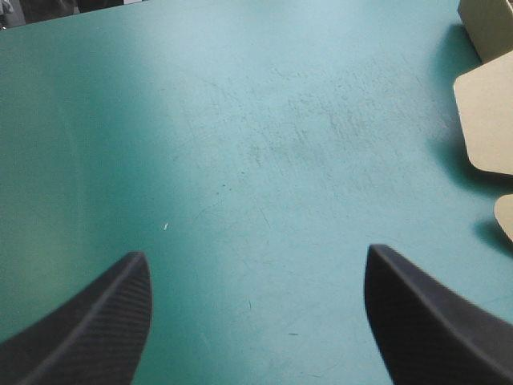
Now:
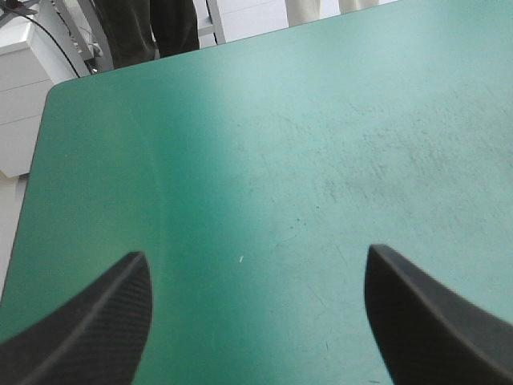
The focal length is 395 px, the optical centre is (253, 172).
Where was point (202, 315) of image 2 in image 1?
hidden
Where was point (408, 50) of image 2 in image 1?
[332, 16]
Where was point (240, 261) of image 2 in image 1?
[164, 228]
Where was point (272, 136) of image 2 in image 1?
[197, 101]
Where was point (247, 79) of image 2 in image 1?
[171, 41]
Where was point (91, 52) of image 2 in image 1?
[1, 8]
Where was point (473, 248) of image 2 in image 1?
[383, 206]
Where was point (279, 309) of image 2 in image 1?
[204, 273]
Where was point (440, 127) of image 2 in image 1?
[359, 93]
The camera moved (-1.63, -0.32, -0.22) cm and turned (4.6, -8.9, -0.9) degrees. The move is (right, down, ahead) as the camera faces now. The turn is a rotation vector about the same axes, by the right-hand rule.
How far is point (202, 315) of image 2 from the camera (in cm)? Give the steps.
Match in image 1: hidden, so can't triangulate
Estimated depth ≈ 42.5 cm
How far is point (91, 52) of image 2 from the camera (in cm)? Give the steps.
Match in image 1: (1, 8)
Lens distortion: small
Corrected for the turn = (1, 8) rotated by (-4.6, 8.9, 0.9) degrees = (88, 52)
Shift in x = 88 - 91 = -3 px, too small to triangulate
Estimated depth ≈ 202.5 cm
